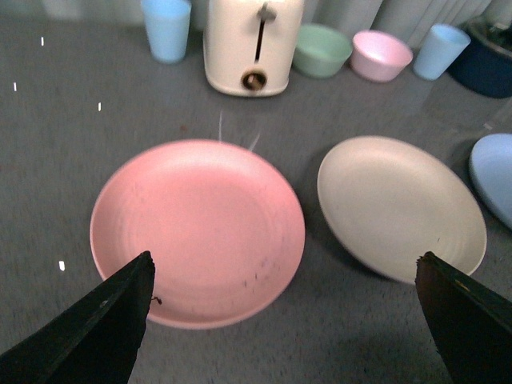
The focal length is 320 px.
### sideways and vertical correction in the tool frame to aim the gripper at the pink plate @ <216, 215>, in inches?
left by 2.1 inches, then down by 5.4 inches

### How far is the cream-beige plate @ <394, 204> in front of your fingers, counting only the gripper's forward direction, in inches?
about 11.1 inches

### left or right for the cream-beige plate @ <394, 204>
right

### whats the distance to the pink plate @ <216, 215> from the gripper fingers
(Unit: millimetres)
about 277 millimetres

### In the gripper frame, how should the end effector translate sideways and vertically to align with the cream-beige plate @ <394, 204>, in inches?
right by 6.9 inches, then down by 5.9 inches

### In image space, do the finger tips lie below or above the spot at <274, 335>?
above

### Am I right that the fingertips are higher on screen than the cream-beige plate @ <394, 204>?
no

